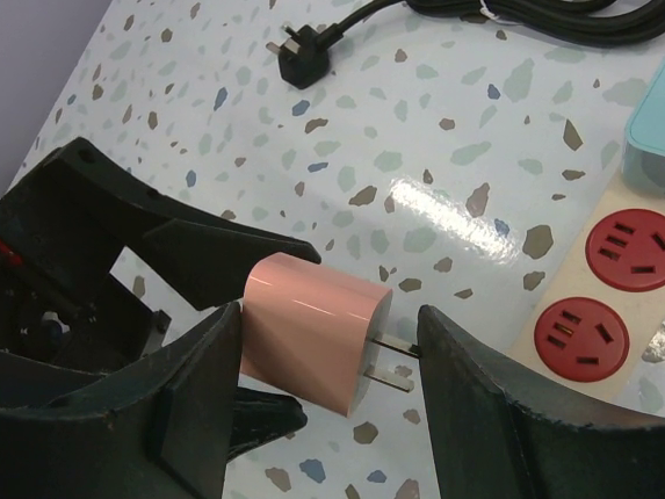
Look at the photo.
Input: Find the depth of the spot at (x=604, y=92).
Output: Around 244 millimetres
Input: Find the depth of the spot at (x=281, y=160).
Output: Around 344 millimetres
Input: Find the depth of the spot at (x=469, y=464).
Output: Around 85 millimetres
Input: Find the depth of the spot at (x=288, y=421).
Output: Around 149 millimetres
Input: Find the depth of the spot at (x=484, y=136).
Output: Around 271 millimetres
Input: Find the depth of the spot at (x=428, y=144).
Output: Around 287 millimetres
